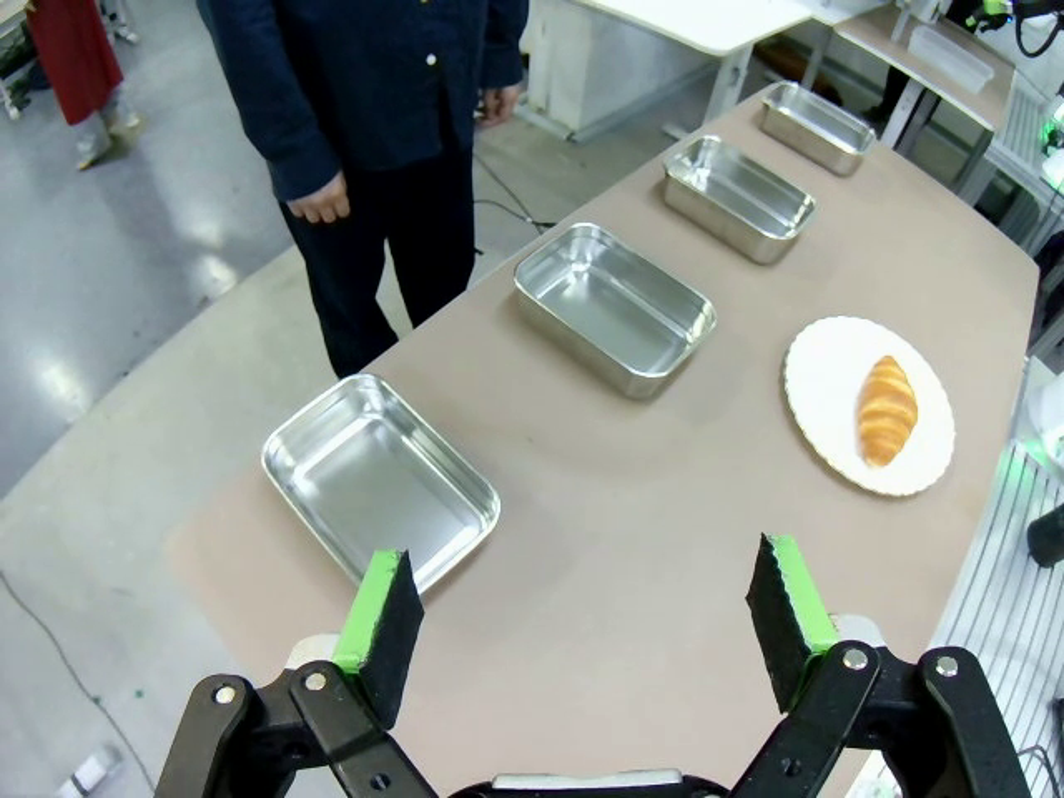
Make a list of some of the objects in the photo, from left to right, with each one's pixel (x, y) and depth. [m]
- rectangular metal tray: [364, 472], 0.515 m
- rectangular metal tray: [617, 313], 0.621 m
- rectangular metal tray: [730, 195], 0.740 m
- white plate: [827, 366], 0.602 m
- rectangular metal tray: [828, 135], 0.859 m
- croissant: [886, 404], 0.549 m
- clear plastic container: [931, 47], 1.190 m

